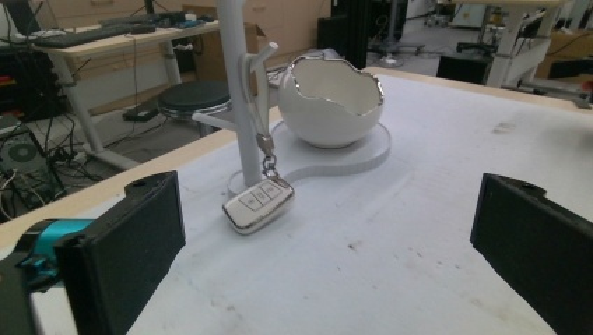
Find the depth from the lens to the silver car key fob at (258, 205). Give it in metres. 0.304
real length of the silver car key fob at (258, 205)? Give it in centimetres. 6.8
